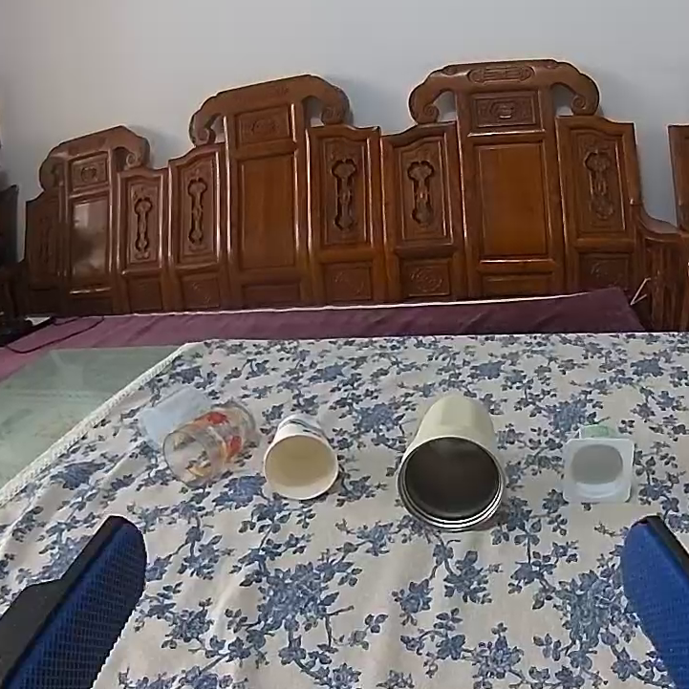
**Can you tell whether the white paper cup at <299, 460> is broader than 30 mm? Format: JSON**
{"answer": true}

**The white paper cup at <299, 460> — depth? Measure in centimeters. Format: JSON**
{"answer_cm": 56}

